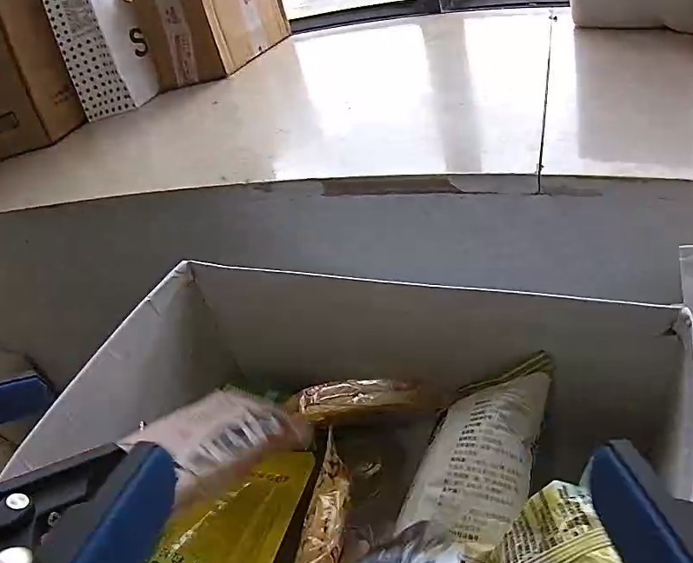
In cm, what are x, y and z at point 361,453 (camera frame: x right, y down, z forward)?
(0.7, 9.2, 27.6)

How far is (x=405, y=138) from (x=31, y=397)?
292 mm

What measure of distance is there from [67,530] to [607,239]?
0.310 meters

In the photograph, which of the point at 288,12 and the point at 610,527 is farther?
the point at 288,12

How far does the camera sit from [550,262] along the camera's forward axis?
0.323 m

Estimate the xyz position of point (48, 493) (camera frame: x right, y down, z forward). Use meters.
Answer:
(-0.091, 0.062, 0.134)

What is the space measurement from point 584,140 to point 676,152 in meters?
0.062

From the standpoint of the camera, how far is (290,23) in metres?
0.843

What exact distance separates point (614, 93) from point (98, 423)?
0.433 metres

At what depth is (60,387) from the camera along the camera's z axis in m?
0.773

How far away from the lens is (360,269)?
15.10 inches

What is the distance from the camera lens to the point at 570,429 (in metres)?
0.260

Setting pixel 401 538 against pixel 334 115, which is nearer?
pixel 401 538

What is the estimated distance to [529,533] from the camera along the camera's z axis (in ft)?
0.489

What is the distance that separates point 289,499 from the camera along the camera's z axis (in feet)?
0.824

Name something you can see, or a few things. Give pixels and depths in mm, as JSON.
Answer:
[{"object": "tall white pouch", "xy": [483, 454], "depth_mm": 216}, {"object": "yellow pouch", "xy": [223, 559], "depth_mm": 234}, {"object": "blurred pink packet", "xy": [223, 428], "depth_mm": 247}]

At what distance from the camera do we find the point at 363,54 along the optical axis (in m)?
0.610

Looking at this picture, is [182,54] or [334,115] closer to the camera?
[334,115]
